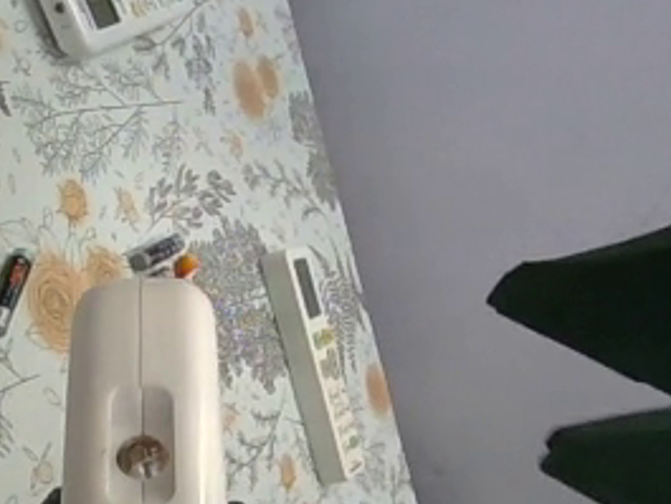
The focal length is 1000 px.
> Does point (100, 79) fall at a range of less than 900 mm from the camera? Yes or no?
Yes.
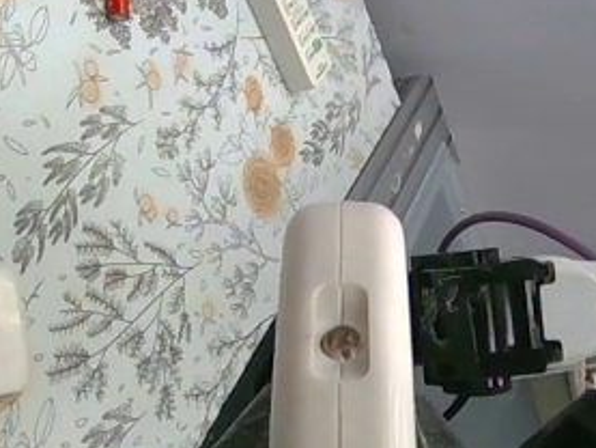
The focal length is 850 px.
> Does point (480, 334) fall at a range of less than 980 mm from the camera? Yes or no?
Yes.
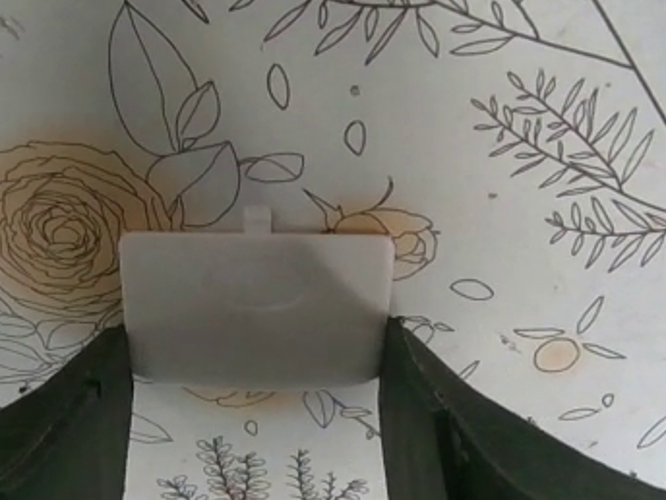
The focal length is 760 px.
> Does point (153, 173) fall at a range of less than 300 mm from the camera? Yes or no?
Yes.
